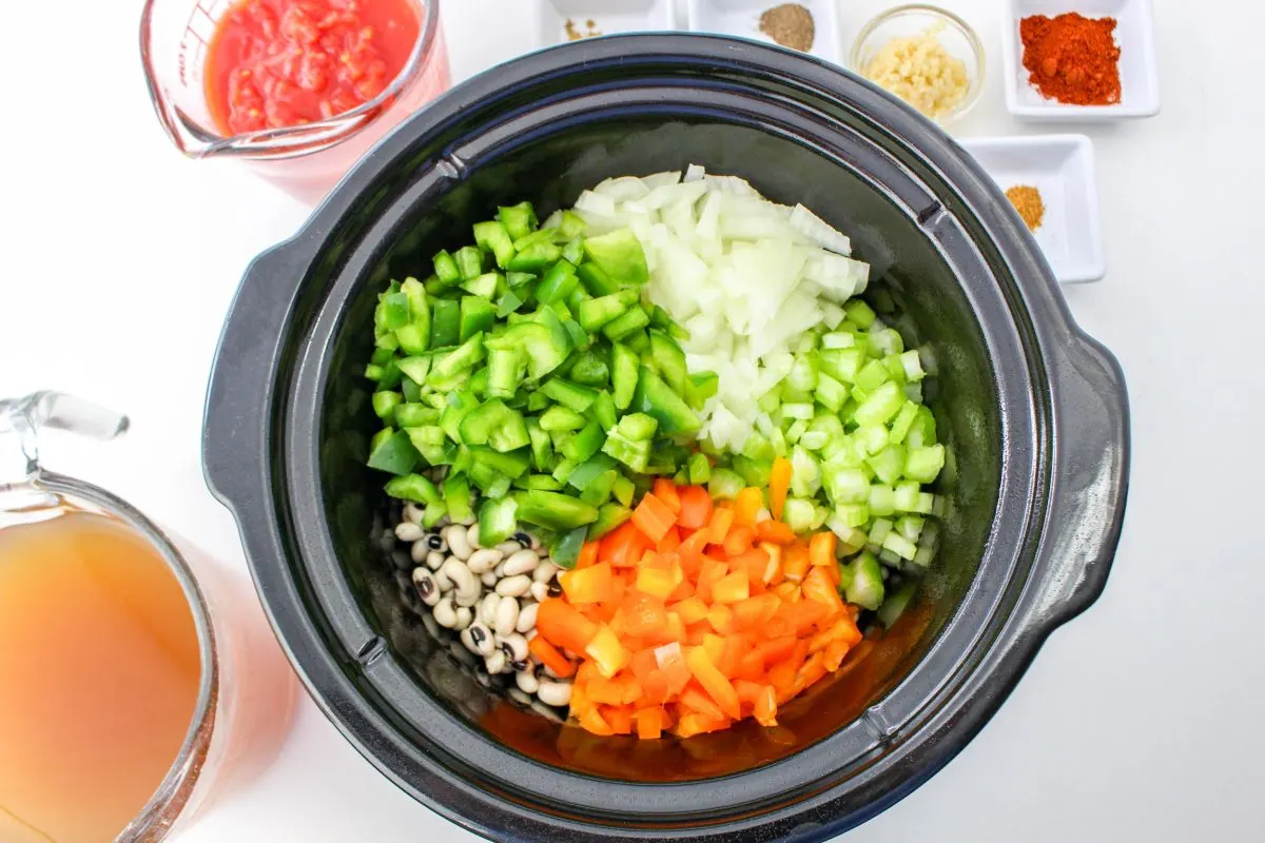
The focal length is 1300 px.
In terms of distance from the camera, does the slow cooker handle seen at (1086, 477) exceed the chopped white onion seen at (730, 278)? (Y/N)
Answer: N
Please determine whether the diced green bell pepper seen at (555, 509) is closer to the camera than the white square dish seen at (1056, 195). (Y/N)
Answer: Y
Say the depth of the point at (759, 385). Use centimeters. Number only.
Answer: 50.0
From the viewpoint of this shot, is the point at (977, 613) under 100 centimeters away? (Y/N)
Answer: Y
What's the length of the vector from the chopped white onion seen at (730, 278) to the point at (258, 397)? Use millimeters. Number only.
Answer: 181
